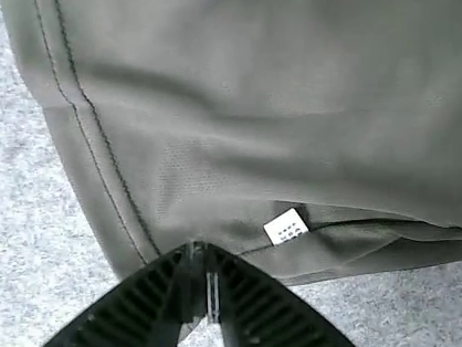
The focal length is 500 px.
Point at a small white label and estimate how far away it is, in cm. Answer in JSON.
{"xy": [285, 227], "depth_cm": 20.2}
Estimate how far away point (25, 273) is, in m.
0.228
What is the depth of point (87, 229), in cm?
21.8
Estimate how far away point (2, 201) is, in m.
0.211
